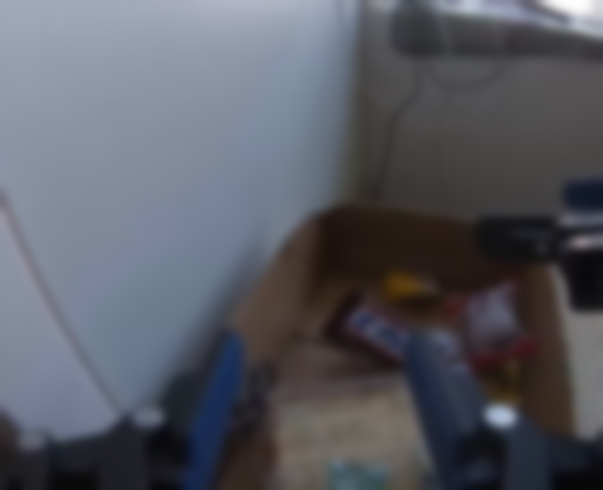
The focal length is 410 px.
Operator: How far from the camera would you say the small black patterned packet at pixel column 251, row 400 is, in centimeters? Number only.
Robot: 21.6
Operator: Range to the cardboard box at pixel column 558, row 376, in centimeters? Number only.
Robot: 17.2
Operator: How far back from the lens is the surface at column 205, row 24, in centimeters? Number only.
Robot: 18.8
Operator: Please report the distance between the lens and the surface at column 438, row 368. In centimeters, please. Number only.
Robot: 9.1
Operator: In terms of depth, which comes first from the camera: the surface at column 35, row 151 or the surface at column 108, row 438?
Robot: surface at column 108, row 438
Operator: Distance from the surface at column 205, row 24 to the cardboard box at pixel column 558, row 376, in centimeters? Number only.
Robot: 25.9
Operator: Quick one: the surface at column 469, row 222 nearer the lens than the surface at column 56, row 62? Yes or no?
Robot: No
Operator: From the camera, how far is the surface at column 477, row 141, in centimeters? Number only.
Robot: 60.2
